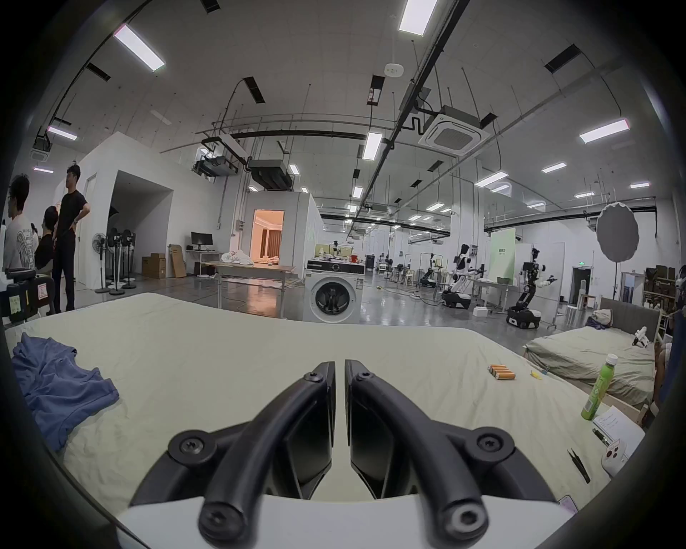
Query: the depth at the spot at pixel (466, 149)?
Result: 2.985 metres
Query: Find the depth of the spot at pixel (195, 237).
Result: 4.804 metres
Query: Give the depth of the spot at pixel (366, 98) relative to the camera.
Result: 4.146 metres
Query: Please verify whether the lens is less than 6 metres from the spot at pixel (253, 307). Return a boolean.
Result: true
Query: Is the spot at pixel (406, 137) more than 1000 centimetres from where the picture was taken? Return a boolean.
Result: false
